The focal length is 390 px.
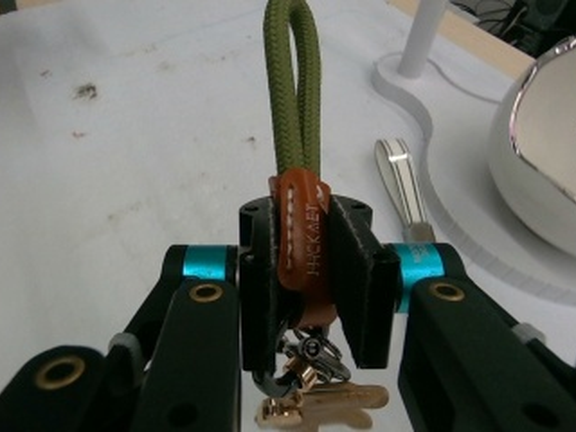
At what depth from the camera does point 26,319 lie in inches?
8.25

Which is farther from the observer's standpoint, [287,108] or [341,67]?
[341,67]

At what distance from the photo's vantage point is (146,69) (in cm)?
35.1

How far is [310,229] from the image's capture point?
97mm

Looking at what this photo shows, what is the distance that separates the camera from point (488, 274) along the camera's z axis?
0.810 feet

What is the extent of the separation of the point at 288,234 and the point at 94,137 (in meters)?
0.26

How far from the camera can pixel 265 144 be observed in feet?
0.99

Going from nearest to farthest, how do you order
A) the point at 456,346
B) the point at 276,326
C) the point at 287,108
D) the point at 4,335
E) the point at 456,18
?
the point at 456,346 < the point at 276,326 < the point at 287,108 < the point at 4,335 < the point at 456,18

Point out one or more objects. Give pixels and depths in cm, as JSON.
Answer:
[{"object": "gold key", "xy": [321, 405], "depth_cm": 8.5}, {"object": "key strap", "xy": [296, 117], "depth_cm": 11.3}]

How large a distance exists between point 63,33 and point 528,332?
18.11 inches

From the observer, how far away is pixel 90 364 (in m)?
0.06

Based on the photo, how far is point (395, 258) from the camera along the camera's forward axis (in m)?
0.07

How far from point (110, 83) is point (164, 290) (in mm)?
320

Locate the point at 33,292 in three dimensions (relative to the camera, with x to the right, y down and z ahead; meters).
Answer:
(-0.150, 0.045, 0.219)

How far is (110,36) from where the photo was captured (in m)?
0.38

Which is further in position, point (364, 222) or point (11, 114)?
point (11, 114)

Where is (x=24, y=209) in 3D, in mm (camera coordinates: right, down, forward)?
(-179, -4, 253)
